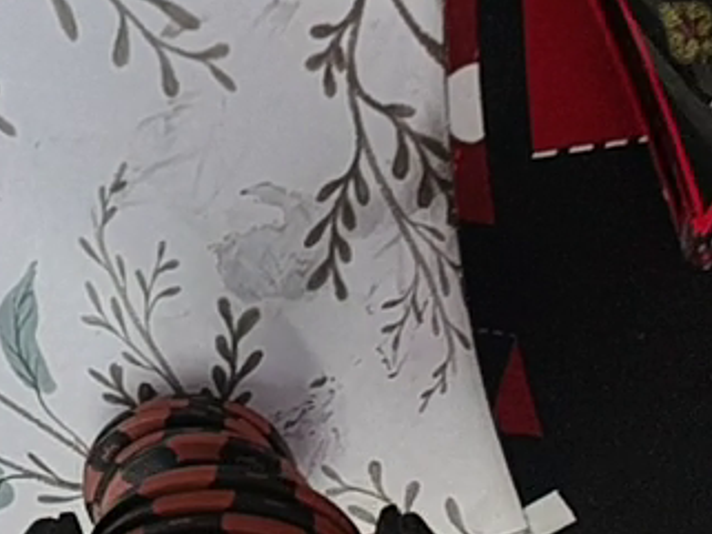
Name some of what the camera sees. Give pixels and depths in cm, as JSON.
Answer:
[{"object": "mat", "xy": [659, 371], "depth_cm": 15.6}]

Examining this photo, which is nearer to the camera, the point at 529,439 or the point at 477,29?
the point at 477,29

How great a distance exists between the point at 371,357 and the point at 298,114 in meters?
0.050

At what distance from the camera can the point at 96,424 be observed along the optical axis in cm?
15.0

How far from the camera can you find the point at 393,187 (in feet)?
0.462

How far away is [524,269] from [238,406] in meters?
0.061

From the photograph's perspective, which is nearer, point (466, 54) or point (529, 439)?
point (466, 54)

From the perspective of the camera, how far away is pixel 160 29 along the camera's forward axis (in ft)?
0.420

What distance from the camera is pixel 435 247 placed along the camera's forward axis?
0.476ft

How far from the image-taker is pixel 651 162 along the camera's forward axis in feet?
0.466

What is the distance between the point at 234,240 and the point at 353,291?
0.025 m

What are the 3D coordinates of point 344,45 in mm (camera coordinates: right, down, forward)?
(-1, -40, 132)

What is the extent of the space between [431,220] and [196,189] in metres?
0.045

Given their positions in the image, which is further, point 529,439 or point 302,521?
point 529,439

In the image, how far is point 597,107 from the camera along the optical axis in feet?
0.452

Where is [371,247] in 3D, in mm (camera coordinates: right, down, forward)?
(3, -4, 144)

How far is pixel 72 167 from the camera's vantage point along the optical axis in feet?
0.439

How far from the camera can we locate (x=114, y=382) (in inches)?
5.81
